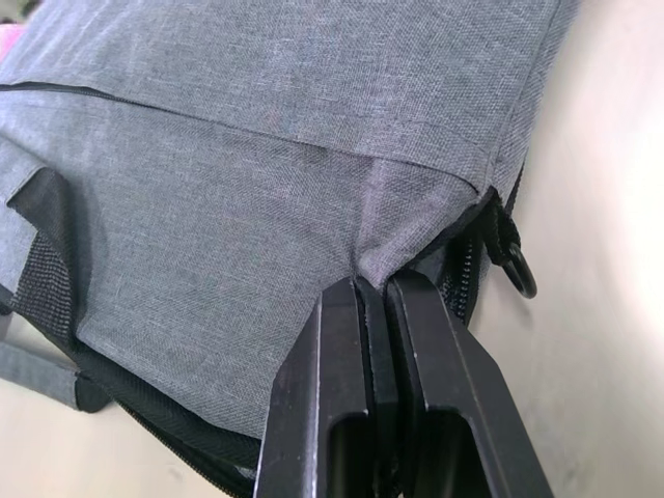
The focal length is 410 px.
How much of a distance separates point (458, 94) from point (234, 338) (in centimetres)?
8.1

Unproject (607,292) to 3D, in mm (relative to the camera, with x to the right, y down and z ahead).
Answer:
(73, 12, 106)

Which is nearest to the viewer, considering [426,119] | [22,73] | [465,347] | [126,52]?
[465,347]

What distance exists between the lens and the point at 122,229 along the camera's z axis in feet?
0.42

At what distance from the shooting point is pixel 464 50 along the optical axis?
95 millimetres

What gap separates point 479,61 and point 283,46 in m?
0.06

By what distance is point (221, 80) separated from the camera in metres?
0.12

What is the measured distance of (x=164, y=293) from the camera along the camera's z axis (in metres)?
0.12

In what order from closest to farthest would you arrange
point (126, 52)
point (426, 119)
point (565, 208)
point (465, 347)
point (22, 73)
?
point (465, 347), point (426, 119), point (565, 208), point (126, 52), point (22, 73)

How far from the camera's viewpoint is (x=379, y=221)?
0.304 feet

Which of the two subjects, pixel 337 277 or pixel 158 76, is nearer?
pixel 337 277

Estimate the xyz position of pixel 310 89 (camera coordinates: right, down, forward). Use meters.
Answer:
(-0.006, -0.042, 0.108)

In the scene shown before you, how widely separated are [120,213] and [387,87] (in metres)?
0.09

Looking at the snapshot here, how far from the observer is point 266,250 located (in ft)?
0.35

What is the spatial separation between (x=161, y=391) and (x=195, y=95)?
0.09m

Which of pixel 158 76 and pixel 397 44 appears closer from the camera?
pixel 397 44

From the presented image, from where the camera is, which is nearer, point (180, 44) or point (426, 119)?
point (426, 119)

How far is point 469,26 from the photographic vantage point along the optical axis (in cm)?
9.6

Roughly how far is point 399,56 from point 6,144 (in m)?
0.17

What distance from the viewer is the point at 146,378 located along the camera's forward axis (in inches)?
4.49

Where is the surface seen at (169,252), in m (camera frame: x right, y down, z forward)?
(-0.048, 0.002, 0.119)

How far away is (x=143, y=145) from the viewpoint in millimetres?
133

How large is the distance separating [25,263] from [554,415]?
18.2 centimetres
